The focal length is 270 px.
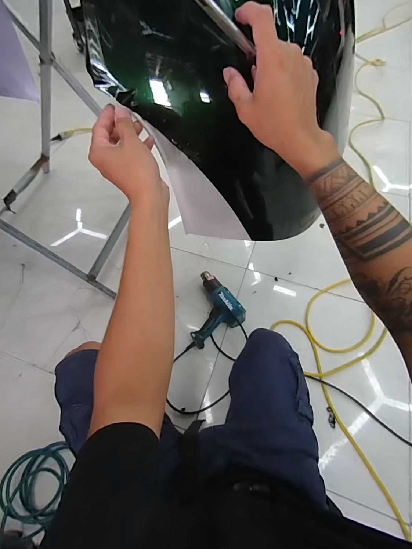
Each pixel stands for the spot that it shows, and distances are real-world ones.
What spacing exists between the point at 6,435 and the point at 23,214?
0.929m

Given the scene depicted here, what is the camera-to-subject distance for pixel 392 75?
1.675 metres

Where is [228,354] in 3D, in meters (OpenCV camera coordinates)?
(0.076, 0.270, 0.903)

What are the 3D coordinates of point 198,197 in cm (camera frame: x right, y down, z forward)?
(-1.2, -12.1, 42.1)

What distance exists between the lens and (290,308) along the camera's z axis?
99.3cm

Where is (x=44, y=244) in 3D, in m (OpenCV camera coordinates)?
(-0.630, -0.118, 1.042)

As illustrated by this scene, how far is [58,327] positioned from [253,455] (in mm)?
845

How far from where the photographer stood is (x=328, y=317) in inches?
36.44

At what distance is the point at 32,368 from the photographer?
0.925 metres

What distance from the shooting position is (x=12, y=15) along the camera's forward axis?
826mm

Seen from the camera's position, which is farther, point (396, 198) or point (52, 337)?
point (396, 198)

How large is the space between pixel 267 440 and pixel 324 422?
40.7 cm

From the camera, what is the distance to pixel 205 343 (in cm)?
93.1

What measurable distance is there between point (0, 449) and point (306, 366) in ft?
3.343

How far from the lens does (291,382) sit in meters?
0.598

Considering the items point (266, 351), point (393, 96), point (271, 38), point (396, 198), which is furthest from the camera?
point (393, 96)

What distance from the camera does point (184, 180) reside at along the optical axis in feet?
1.304

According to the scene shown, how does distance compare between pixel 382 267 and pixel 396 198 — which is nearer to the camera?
pixel 382 267

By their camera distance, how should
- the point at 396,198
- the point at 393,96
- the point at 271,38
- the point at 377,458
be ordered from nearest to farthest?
the point at 271,38
the point at 377,458
the point at 396,198
the point at 393,96

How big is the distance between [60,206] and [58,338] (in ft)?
2.238

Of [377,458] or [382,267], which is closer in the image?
[382,267]

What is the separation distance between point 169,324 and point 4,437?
95.3 centimetres

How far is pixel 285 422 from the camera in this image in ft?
1.781
